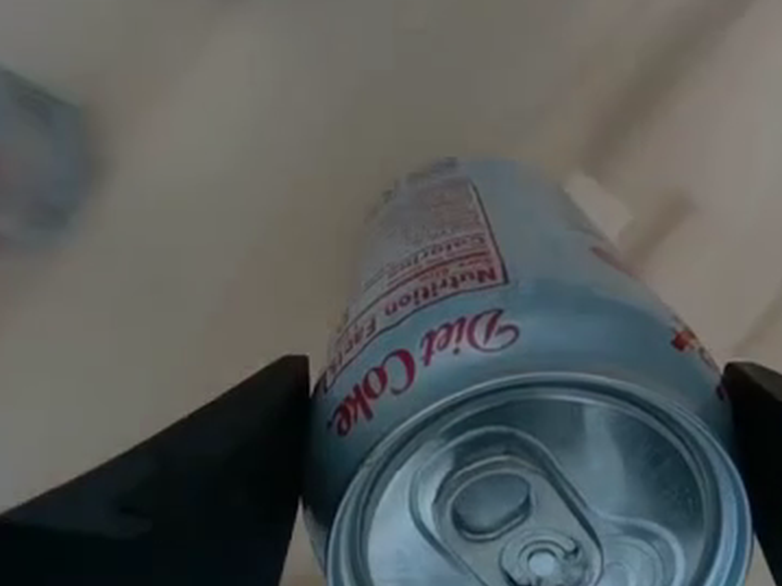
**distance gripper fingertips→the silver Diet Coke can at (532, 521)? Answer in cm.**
about 2.2 cm

